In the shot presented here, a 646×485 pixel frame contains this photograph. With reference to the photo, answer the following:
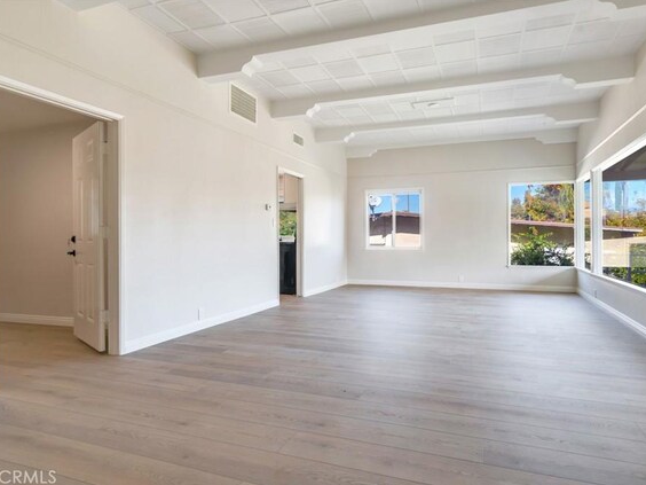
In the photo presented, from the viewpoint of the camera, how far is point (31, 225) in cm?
528

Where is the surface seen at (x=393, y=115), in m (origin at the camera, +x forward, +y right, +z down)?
(6.54, 1.21, -2.17)

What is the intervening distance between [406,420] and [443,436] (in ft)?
0.82

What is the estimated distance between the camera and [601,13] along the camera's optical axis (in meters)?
3.19

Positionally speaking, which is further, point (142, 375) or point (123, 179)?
point (123, 179)

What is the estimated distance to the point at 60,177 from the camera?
5.13 metres

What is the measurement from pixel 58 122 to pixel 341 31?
3.73 meters

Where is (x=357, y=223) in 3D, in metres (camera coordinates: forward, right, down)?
(9.06, 0.83, -0.46)

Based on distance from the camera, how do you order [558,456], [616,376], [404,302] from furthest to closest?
[404,302], [616,376], [558,456]

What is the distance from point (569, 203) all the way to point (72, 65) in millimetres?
8126

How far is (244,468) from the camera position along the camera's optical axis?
1805mm

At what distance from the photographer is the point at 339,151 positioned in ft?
28.3

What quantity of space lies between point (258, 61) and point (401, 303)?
162 inches

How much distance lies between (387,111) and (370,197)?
2.85 metres

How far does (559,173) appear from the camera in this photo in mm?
7449

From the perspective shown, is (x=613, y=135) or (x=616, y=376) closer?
(x=616, y=376)

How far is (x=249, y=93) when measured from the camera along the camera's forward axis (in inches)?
215

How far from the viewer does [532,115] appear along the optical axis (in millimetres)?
6124

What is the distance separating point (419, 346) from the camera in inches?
146

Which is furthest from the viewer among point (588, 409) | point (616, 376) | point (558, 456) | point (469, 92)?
point (469, 92)

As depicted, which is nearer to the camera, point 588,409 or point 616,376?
point 588,409

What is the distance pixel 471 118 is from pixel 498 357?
14.6 feet

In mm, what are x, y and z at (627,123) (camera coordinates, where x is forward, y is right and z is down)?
(4440, 3620, -1417)
